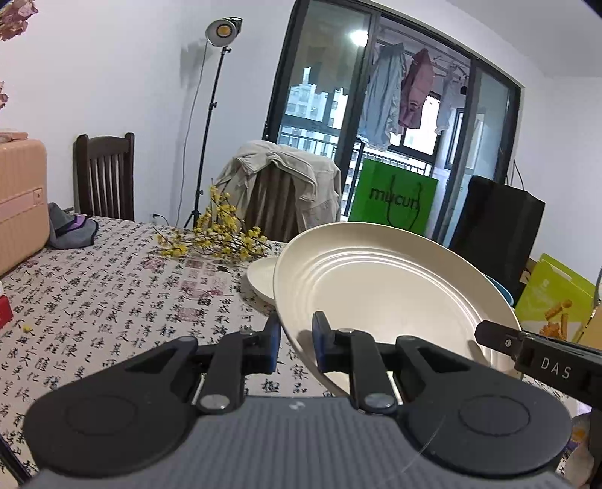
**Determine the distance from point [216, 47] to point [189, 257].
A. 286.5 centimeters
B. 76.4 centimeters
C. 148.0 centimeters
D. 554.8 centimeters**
C.

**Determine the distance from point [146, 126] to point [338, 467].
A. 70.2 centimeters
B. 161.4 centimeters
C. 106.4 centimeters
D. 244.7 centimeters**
B.

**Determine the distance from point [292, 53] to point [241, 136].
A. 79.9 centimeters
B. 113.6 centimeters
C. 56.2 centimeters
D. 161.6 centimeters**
A.

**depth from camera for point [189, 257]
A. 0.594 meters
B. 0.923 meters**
A.

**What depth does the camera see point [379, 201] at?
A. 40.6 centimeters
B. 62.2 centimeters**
B.

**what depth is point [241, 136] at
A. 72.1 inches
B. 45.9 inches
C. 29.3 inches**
A.

